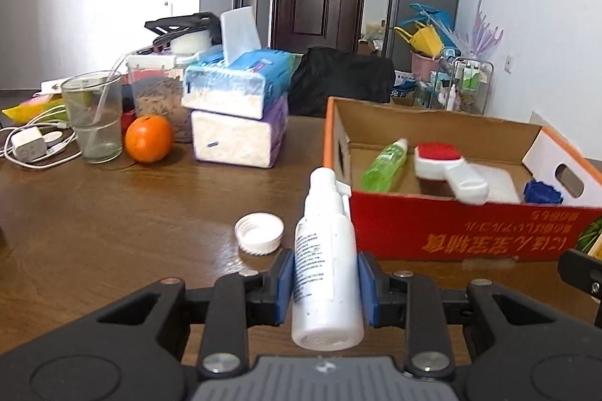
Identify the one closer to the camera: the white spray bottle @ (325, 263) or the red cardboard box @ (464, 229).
white spray bottle
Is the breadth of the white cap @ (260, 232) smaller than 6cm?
Yes.
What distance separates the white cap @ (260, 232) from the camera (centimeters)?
30.5
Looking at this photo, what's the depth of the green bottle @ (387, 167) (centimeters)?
39.7
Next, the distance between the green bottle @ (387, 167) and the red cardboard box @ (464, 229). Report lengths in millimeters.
133
